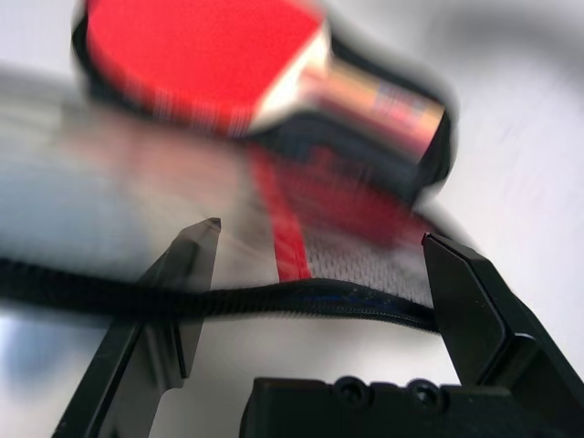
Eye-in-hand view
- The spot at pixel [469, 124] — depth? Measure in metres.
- The spot at pixel [469, 124] has a depth from the camera of 0.271 m.
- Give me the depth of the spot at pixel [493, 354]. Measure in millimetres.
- The spot at pixel [493, 354] appears at a camera distance of 84 mm.
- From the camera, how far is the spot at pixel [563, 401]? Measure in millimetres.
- The estimated depth of the spot at pixel [563, 401] from the camera is 70 mm.
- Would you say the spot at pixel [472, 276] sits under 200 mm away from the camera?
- Yep
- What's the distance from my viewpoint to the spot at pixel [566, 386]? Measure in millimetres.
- From the viewpoint of this photo, the spot at pixel [566, 386] is 70 mm away.
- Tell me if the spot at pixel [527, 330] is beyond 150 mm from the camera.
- Nope
